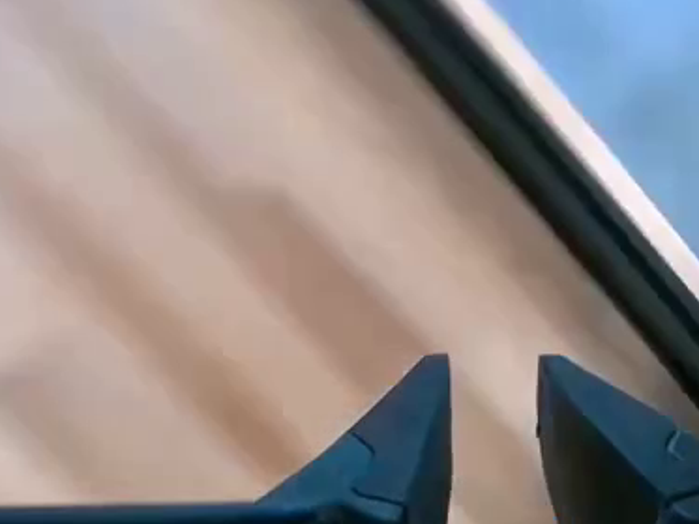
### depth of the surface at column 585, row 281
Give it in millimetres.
About 230 millimetres.

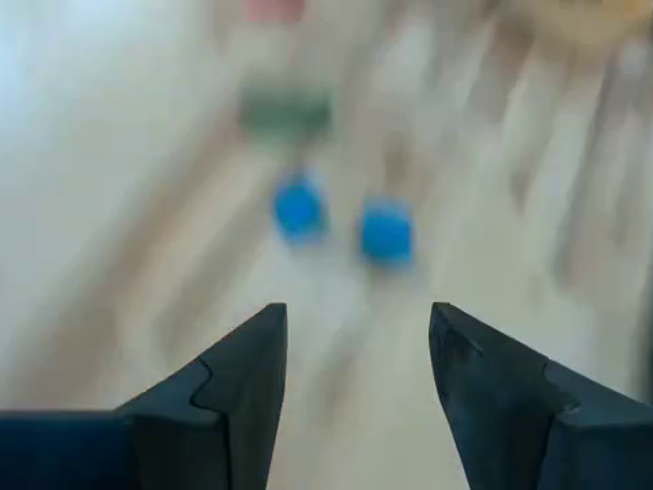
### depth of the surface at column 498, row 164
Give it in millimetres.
About 406 millimetres.

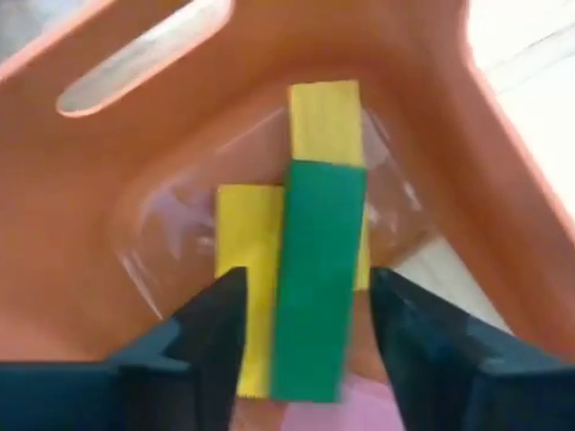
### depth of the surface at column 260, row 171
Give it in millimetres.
About 153 millimetres.

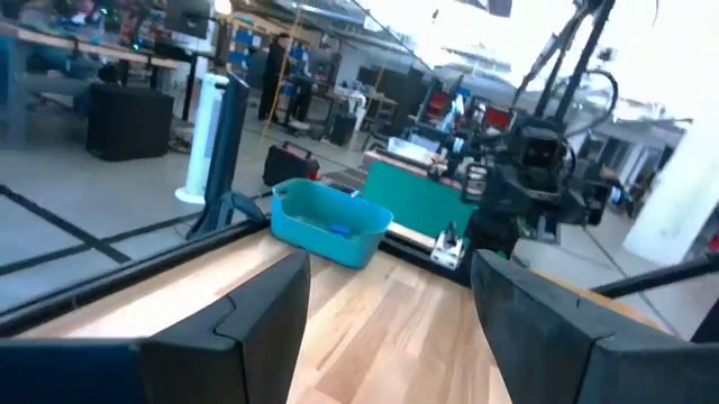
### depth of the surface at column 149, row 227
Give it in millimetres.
About 2193 millimetres.

